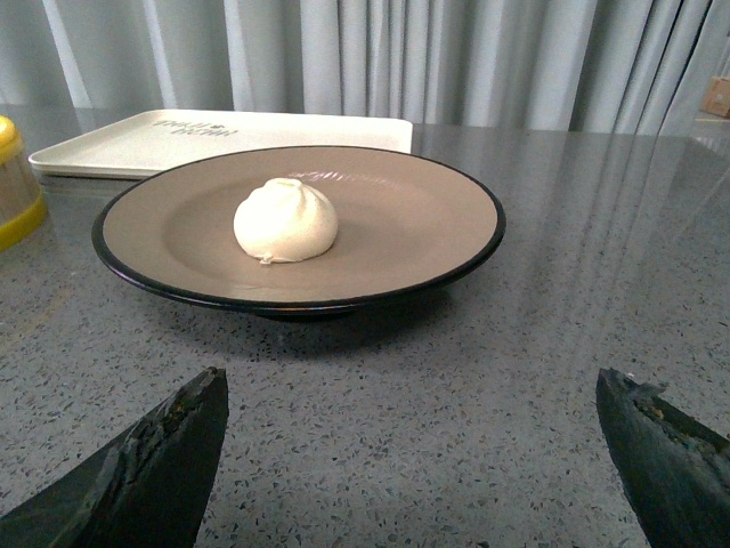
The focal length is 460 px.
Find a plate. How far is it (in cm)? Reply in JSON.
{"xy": [422, 223], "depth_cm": 28.0}
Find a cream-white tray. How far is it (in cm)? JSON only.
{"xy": [153, 142], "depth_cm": 56.9}
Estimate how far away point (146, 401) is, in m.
0.190
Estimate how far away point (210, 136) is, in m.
0.596
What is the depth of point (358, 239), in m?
0.280
